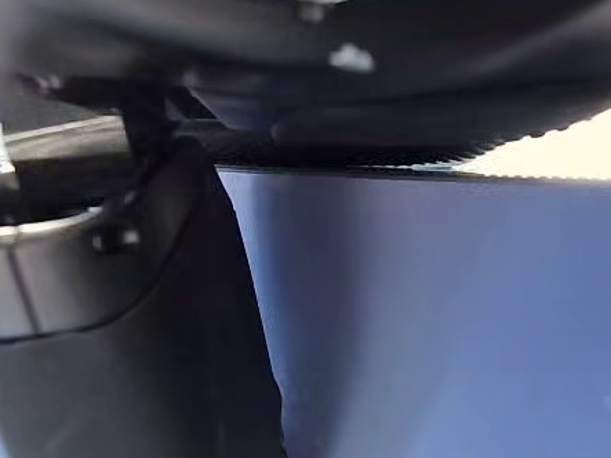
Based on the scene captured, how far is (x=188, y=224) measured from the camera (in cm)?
5.6

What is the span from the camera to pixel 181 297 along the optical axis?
0.180 feet

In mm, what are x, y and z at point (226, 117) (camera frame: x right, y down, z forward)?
(-11, -15, 57)

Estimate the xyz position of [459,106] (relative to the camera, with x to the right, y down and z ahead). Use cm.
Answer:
(2.0, -1.6, 5.7)

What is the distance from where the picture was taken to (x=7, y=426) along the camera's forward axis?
45 millimetres

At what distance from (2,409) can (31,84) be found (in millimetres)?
38

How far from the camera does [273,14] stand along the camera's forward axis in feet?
0.142

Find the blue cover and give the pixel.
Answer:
(502,330)

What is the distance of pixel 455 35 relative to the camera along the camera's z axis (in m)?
0.047

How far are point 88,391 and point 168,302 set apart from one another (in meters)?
0.014

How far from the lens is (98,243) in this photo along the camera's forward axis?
0.143 ft

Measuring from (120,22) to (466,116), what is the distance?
1.73 inches

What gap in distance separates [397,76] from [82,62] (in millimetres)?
36

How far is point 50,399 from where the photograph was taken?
0.045 m

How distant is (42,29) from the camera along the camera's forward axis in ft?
0.146
